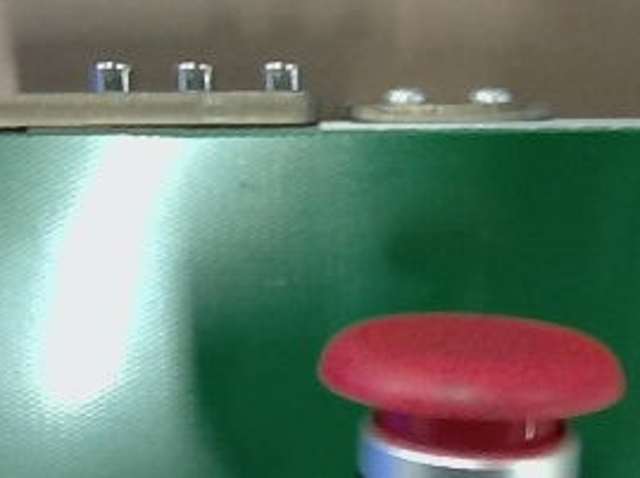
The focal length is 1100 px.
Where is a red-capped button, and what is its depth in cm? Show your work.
Location: (424, 365)
Opposite edges: (319, 370), (619, 365)
Span in pixels = sqrt((619 - 319)**2 + (370 - 365)**2) = 300 px
Actual span ~ 4.1 cm
Depth = focal length * actual span / span in pixels = 1100 * 4.1 / 300 = 15.0 cm
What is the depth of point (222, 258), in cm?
18.6
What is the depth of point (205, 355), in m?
0.189
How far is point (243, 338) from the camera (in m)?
0.189
